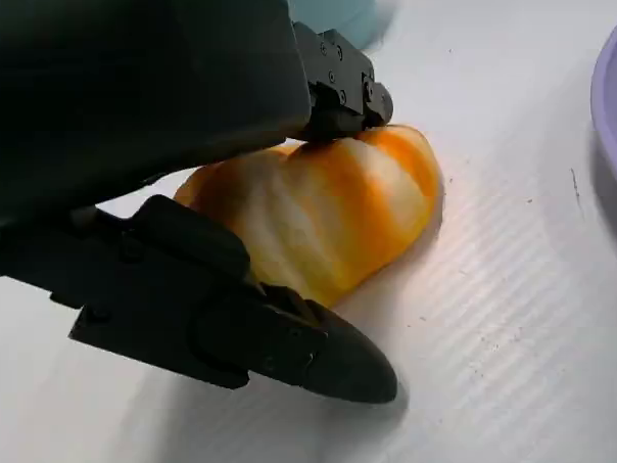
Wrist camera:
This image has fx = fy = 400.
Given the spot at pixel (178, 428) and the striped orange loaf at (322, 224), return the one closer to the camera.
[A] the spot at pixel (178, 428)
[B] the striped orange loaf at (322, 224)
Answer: [B]
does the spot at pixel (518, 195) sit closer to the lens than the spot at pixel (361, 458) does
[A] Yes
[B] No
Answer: [B]
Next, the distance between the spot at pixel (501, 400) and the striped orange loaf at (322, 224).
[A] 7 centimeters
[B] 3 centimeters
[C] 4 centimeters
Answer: [A]
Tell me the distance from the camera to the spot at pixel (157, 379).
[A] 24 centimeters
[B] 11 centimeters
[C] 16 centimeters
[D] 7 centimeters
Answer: [C]
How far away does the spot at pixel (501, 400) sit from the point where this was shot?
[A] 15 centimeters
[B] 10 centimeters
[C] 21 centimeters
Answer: [B]
